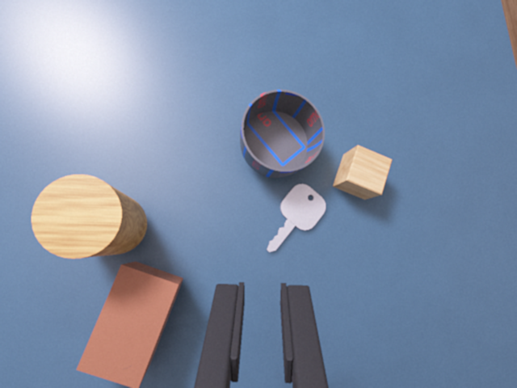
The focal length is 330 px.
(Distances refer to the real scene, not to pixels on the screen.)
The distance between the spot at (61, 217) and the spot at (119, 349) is 6.5 centimeters.
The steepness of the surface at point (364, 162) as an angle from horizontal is 0 deg.
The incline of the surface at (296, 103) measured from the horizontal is 88 deg.
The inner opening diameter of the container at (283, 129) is 4.4 centimeters.
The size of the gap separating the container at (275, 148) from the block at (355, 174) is 2.0 centimeters.
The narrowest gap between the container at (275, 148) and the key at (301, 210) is 0.7 centimeters.
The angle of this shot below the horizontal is 78 deg.
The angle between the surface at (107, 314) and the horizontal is 0 deg.
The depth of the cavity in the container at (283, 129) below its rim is 2.4 centimeters.
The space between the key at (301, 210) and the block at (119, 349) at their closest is 5.0 centimeters.
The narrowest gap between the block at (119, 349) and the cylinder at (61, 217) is 0.7 centimeters.
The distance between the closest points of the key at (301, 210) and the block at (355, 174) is 1.1 centimeters.
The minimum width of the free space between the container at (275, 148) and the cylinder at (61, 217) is 6.4 centimeters.
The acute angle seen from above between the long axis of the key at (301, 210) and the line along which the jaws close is 51 deg.
